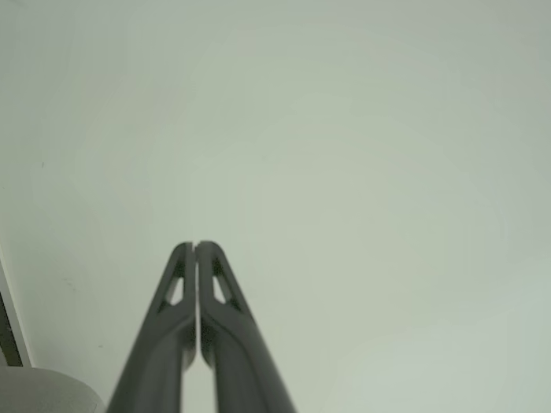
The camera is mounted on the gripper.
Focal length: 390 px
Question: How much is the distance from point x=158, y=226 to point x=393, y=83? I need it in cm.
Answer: Somewhere around 49.5 cm.

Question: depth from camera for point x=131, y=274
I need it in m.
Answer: Looks like 0.796 m.

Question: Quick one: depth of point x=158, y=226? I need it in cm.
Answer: About 75.5 cm.

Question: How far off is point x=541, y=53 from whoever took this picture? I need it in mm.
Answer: Maybe 726 mm.

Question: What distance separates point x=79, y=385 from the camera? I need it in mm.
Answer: It's roughly 639 mm from the lens.

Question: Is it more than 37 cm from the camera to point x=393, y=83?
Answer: Yes.

